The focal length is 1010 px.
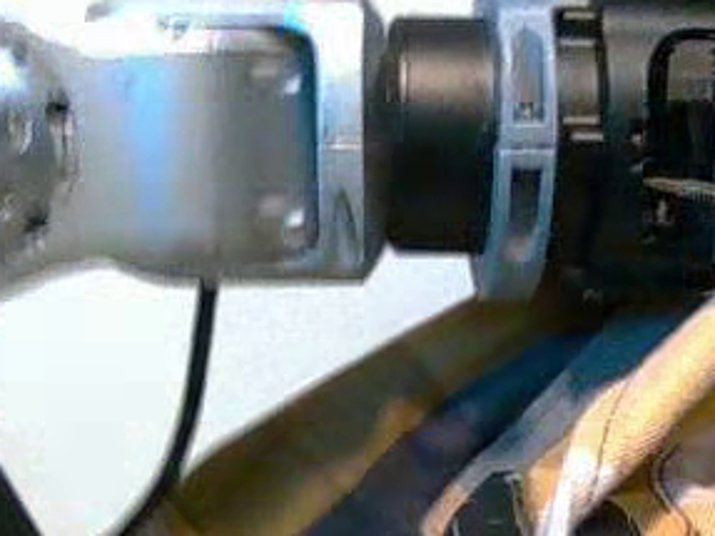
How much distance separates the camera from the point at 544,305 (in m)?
0.211

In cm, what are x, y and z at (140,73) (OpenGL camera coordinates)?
(-3.7, 3.3, -18.2)

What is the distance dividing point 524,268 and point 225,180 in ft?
0.183

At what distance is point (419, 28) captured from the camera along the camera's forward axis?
18.6cm

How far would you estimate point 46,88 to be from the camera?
181 millimetres

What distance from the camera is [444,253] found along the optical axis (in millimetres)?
195

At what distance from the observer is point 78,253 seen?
192mm

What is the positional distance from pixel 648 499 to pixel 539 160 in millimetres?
79

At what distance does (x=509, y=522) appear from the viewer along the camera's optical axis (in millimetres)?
90

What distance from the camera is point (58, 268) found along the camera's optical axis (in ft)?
0.639

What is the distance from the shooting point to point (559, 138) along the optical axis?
0.176 metres

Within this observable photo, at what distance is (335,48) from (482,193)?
0.036 metres

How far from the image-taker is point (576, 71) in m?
0.179

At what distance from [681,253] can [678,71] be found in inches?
1.24

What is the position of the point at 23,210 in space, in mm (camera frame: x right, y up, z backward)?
(-59, 10, -186)

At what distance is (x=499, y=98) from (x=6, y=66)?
0.083 m

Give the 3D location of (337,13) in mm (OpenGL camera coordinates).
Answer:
(-3, 43, -179)
